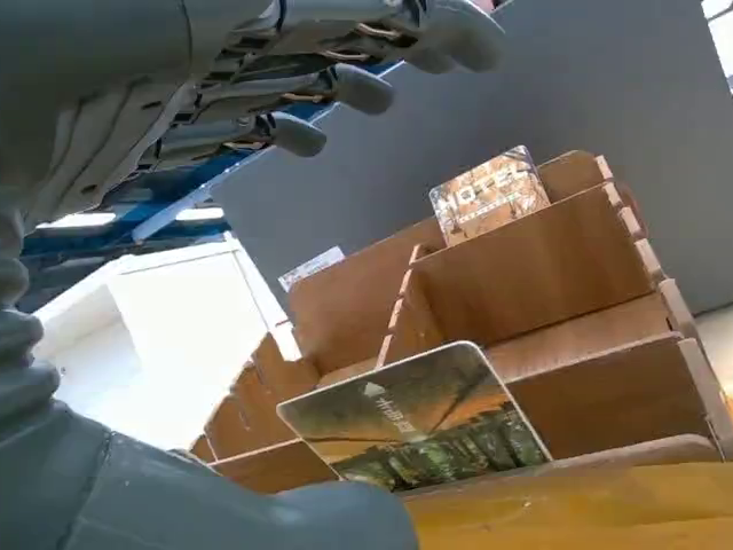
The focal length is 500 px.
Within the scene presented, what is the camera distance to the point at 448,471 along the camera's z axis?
0.111 m

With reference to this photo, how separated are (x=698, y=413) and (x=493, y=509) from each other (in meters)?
0.055

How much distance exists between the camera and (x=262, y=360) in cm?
24.2

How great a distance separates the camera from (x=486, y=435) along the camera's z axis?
0.103 meters

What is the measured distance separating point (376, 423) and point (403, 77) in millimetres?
240

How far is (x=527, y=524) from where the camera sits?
0.336 ft

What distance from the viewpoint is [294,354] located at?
264 millimetres

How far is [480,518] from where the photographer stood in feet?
0.348

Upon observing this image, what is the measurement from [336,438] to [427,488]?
2.4 centimetres

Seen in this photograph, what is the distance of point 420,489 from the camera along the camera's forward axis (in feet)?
0.373

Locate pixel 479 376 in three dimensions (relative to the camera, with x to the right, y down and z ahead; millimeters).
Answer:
(22, 19, 95)

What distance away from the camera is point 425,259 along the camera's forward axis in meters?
0.216

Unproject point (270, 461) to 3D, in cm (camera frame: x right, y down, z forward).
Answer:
(-3.1, 6.1, 16.2)

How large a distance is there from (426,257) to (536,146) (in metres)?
0.124

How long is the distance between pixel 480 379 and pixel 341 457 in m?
0.041

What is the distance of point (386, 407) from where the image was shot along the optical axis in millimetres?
104

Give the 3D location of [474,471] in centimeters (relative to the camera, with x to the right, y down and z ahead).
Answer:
(2.4, 4.4, 10.9)

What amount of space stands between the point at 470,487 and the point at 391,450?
19 millimetres
